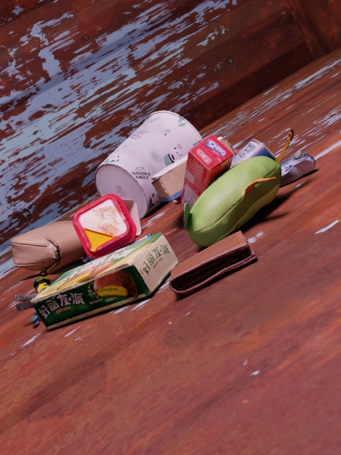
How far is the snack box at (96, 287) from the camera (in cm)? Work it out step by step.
Opposite edges: (36, 314), (175, 253)
True size parallel to the image plane ≈ 25.1 cm
Size in the image = √((175 − 36)² + (314 − 253)²) = 152 px
Focal length ≈ 580 px
Distance from the camera = focal length × true size ÷ size in the image = 580 × 25.1 ÷ 152 = 95.8 cm
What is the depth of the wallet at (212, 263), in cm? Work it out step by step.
Opposite edges: (170, 288), (250, 244)
True size parallel to the image plane ≈ 12.6 cm
Size in the image = √((250 − 170)² + (288 − 244)²) = 91 px
Distance from the camera = focal length × true size ÷ size in the image = 580 × 12.6 ÷ 91 = 80.3 cm
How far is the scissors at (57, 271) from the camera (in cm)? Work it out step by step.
Opposite edges: (22, 281), (89, 257)
True size parallel to the image plane ≈ 16.4 cm
Size in the image = √((89 − 22)² + (281 − 257)²) = 71 px
Distance from the camera = focal length × true size ÷ size in the image = 580 × 16.4 ÷ 71 = 134.0 cm
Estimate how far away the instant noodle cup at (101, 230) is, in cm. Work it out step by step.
Opposite edges: (79, 239), (129, 212)
True size parallel to the image plane ≈ 12.1 cm
Size in the image = √((129 − 79)² + (239 − 212)²) = 57 px
Distance from the camera = focal length × true size ÷ size in the image = 580 × 12.1 ÷ 57 = 123.1 cm
